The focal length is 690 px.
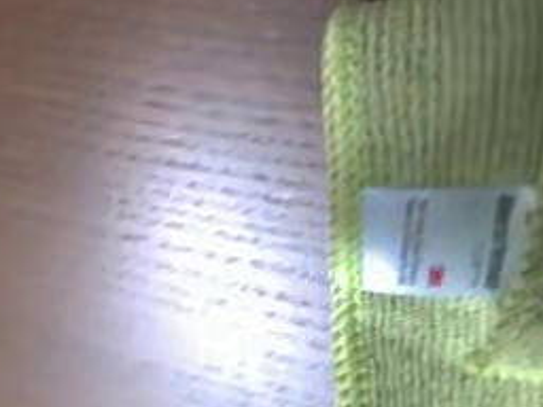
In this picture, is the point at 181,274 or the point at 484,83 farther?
the point at 181,274

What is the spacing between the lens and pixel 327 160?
4.68 inches

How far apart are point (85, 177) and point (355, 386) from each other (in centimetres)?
7.0

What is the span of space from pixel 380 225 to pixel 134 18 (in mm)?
60

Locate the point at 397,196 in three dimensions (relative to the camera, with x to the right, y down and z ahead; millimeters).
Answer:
(20, -1, 116)

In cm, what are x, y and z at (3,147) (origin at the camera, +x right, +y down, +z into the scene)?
(-6.0, -1.3, 14.9)

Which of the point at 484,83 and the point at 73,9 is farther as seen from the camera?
the point at 73,9

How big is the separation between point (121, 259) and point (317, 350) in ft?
0.154

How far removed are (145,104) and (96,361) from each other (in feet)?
0.222

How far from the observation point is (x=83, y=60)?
136 mm

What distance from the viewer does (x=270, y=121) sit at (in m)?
0.131

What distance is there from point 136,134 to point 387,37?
0.054m

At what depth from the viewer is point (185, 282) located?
14.9cm

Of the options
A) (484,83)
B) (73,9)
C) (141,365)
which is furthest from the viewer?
(141,365)

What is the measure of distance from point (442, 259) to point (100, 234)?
74 mm

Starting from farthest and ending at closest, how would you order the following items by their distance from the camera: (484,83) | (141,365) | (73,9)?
(141,365) → (73,9) → (484,83)

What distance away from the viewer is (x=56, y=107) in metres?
0.142

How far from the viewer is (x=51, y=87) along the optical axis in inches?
5.53

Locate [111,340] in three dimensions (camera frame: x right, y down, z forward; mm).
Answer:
(-39, 33, 161)

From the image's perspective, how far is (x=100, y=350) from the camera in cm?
16.3

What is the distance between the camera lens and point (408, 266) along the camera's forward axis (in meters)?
0.118

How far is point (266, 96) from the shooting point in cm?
13.0

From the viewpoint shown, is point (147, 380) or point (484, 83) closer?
point (484, 83)
